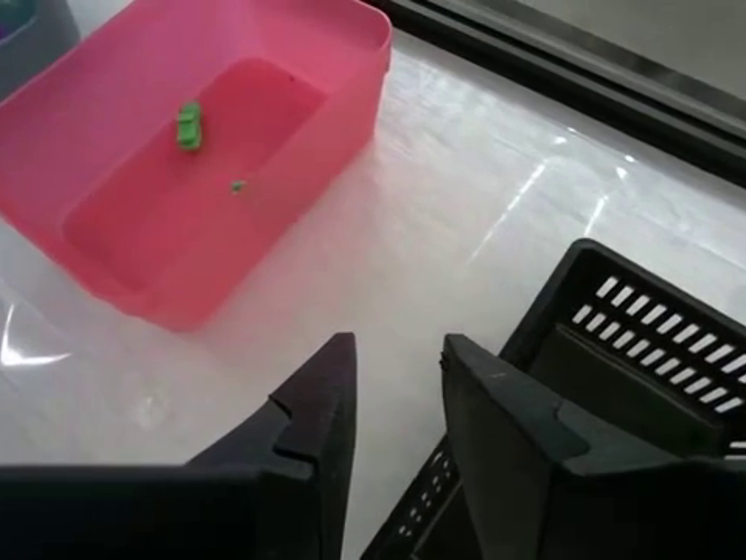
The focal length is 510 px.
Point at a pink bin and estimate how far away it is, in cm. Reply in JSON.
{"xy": [125, 204], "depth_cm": 28.3}
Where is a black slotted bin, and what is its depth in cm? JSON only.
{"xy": [667, 371], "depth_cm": 22.1}
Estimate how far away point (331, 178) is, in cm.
27.8
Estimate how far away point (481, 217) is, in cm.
27.3
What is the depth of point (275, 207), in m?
0.237
